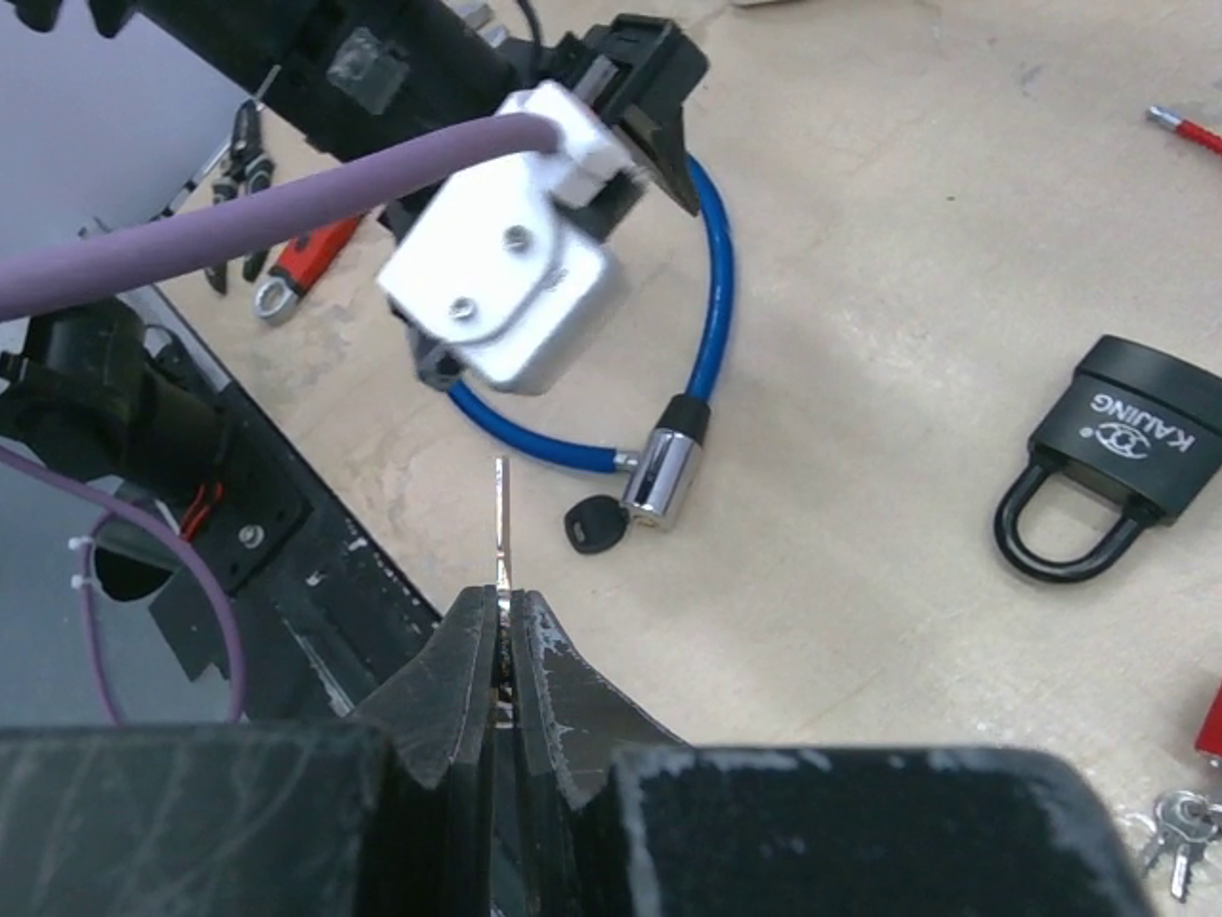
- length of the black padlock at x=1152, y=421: 3.5 inches
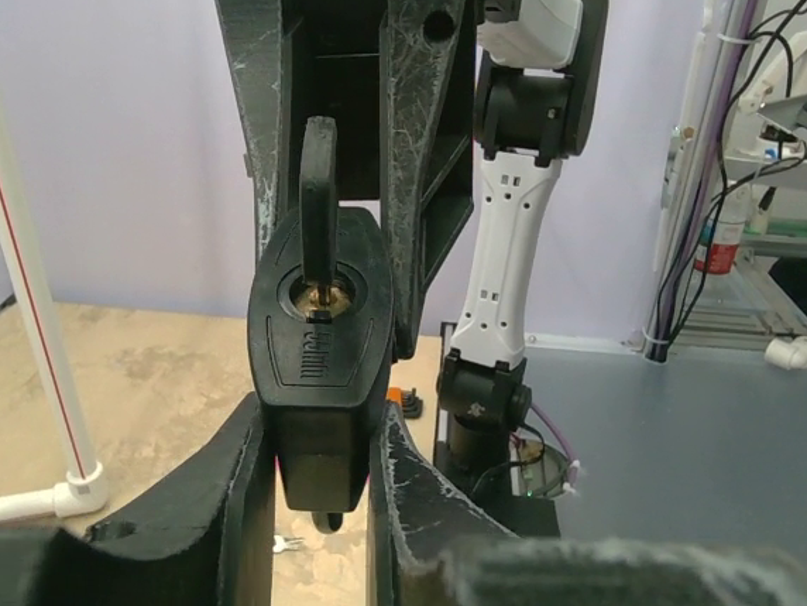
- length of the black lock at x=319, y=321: 2.7 inches
